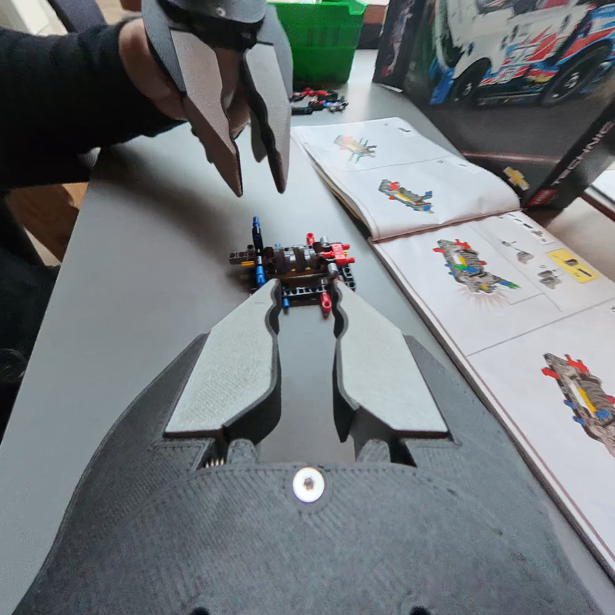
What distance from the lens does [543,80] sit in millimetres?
266

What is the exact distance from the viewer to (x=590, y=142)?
240 millimetres

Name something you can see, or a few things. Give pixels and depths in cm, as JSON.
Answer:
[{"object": "grey table", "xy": [150, 266], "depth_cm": 22.8}, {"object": "lego assembly", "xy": [292, 266], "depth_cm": 20.9}, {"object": "open instruction booklet", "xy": [466, 299], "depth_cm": 22.0}]

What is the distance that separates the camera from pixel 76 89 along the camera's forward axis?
0.25 m

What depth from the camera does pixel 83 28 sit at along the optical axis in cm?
81.0

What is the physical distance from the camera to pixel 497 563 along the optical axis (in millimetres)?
41

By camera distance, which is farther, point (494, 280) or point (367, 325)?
point (494, 280)

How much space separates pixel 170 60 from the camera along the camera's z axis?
161 millimetres

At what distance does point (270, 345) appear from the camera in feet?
0.29

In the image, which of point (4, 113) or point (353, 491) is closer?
point (353, 491)

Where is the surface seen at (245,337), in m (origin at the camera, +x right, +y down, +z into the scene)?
(-0.022, 0.011, 0.093)

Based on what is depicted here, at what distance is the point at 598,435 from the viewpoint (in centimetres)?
16.4

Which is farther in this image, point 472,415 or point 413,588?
point 472,415

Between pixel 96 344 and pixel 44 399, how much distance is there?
41 mm

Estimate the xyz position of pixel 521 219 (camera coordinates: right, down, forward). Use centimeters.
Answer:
(23.8, -9.7, 28.6)

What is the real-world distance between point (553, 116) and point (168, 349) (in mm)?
417

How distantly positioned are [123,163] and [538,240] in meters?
0.48

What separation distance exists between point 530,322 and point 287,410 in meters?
0.21
